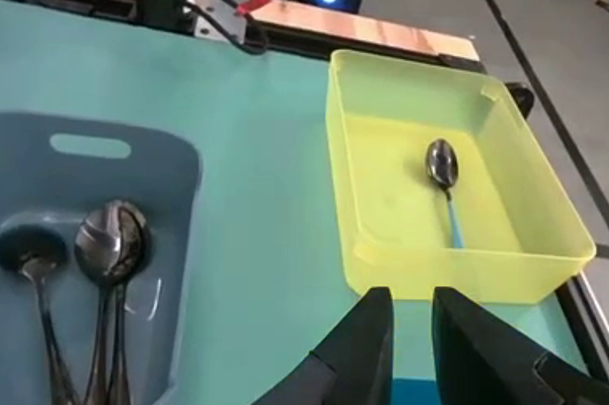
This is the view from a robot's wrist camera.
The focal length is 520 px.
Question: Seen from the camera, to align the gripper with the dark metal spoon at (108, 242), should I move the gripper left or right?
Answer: left

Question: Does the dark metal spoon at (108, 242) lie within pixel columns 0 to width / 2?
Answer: yes

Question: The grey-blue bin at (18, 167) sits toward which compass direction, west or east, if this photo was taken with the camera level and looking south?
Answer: east

